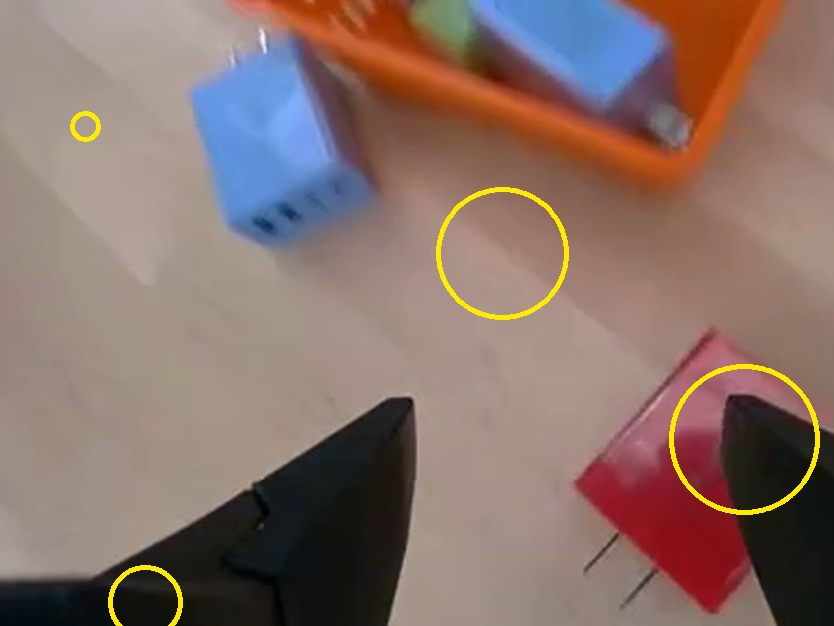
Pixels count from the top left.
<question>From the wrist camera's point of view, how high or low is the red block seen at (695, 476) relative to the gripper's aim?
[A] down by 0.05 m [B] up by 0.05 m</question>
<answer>A</answer>
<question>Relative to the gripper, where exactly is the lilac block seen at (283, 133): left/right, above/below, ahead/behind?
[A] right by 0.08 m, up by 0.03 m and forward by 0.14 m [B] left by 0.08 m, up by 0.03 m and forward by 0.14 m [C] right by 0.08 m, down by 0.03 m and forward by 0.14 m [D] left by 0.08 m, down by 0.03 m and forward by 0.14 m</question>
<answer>B</answer>
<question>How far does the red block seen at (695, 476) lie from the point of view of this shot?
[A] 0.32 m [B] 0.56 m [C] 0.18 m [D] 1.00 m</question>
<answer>C</answer>
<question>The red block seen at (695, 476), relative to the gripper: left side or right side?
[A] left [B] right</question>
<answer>B</answer>
